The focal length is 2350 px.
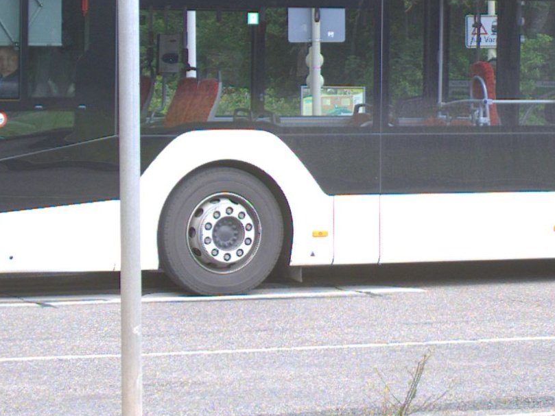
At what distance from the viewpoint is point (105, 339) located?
14.3 meters

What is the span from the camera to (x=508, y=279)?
18.8 meters

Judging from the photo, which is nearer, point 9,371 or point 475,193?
point 9,371

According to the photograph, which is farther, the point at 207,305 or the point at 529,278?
the point at 529,278

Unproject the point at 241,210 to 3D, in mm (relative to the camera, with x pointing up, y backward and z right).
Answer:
(-14, -17072, -258)

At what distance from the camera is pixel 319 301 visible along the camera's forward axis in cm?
1688

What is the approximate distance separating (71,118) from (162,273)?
134 centimetres

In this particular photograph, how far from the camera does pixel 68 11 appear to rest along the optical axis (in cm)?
1647

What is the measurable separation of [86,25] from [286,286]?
2534 millimetres

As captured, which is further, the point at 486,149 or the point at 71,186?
the point at 486,149

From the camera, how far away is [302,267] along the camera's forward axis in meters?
17.6

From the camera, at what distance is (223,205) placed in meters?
17.0

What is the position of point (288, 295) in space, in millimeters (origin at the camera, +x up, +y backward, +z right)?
(-647, -17583, 80)

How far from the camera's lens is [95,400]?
11.5 m

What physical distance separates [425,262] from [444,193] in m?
0.53

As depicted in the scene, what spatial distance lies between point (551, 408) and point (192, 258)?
6.15 m

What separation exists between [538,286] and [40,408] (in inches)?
303

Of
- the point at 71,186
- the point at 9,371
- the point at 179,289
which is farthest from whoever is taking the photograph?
the point at 179,289

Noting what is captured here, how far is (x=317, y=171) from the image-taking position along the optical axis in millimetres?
17303

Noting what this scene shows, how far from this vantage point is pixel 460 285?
717 inches

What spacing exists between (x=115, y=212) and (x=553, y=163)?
11.6 ft

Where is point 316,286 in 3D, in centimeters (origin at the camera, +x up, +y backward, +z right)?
(-59, -1800, 30)

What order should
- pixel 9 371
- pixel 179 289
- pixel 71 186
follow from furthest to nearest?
pixel 179 289
pixel 71 186
pixel 9 371
